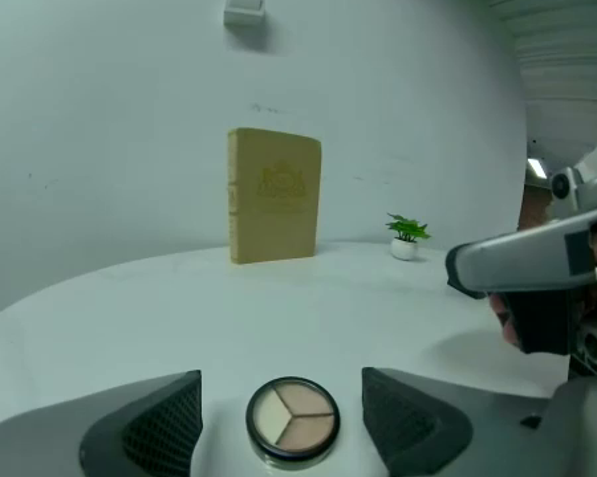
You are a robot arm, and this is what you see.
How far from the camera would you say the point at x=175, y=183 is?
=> Estimated at 39.4 cm.
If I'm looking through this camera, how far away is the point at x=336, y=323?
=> About 19.0 cm from the camera.
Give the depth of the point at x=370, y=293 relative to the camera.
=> It's 26.0 cm away.
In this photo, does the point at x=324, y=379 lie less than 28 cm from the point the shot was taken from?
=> yes
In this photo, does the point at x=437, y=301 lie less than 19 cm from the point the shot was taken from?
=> no
